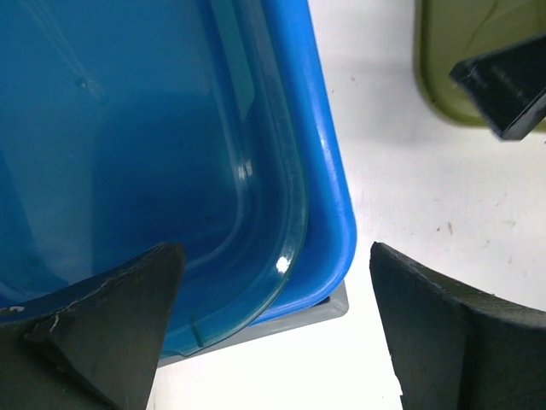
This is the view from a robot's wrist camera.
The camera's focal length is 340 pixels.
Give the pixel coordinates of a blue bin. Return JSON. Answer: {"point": [328, 171]}
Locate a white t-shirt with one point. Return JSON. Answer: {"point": null}
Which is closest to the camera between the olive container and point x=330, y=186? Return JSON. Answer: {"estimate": "point x=330, y=186"}
